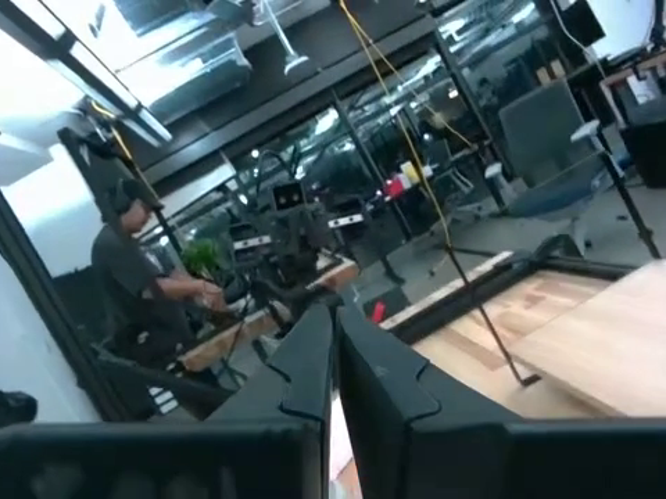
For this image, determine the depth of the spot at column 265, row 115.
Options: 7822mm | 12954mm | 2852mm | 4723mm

4723mm

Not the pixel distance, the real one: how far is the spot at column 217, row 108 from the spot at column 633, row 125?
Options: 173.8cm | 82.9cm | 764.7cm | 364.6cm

364.6cm

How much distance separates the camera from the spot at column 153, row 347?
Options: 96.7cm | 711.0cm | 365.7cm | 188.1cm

188.1cm

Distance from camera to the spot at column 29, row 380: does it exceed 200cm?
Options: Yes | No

Yes

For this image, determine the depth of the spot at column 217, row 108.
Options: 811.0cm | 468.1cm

468.1cm

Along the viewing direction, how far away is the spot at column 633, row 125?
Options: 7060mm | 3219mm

3219mm

